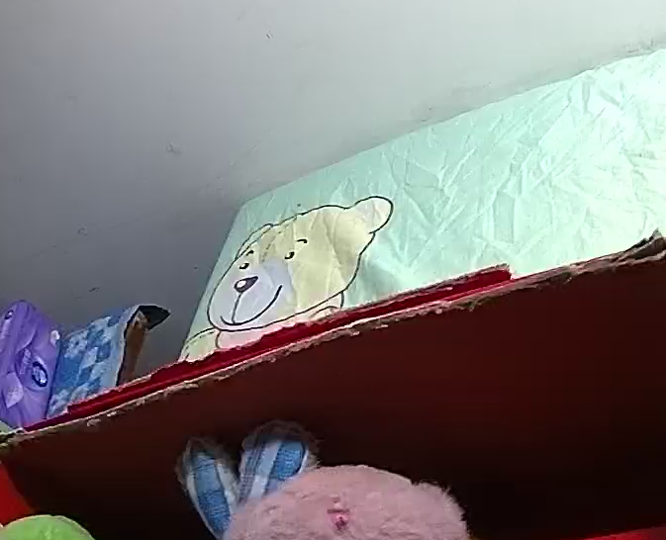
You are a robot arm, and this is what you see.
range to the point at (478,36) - 21.4 in
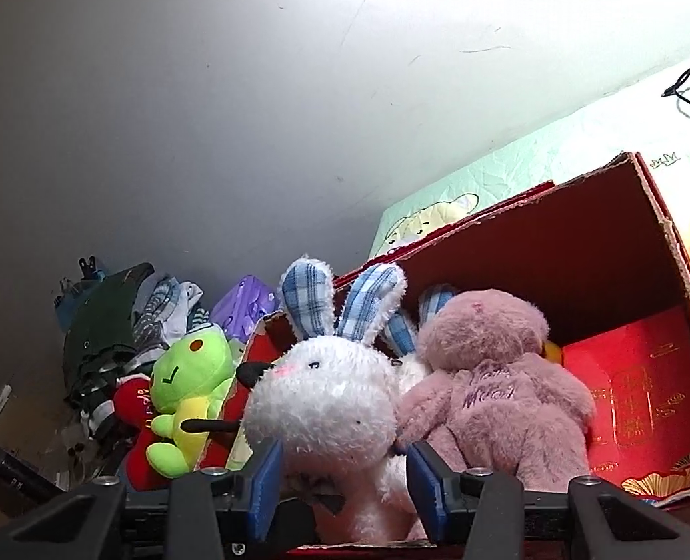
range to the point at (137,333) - 27.5 in
